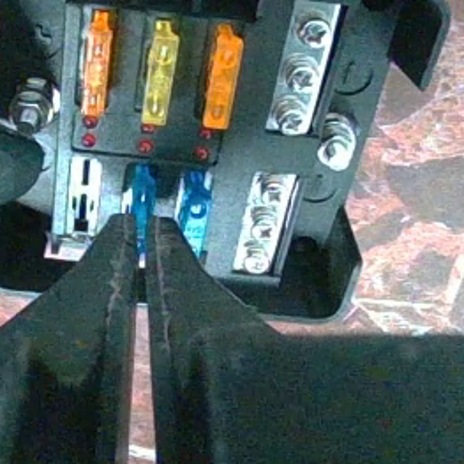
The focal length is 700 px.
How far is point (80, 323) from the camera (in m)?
0.085
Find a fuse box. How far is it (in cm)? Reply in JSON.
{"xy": [216, 60], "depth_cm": 13.3}
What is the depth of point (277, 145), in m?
0.150
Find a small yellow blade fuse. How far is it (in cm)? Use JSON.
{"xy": [164, 48], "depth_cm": 13.2}
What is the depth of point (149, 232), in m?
0.132
